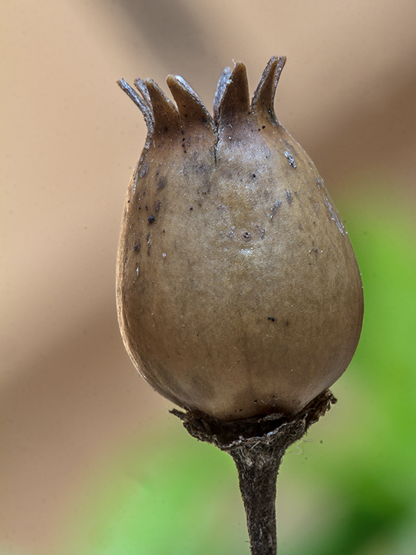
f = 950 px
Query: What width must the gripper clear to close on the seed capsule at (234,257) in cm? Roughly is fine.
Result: I'd put it at 1 cm.
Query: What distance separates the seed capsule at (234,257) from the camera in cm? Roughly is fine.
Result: About 4 cm.
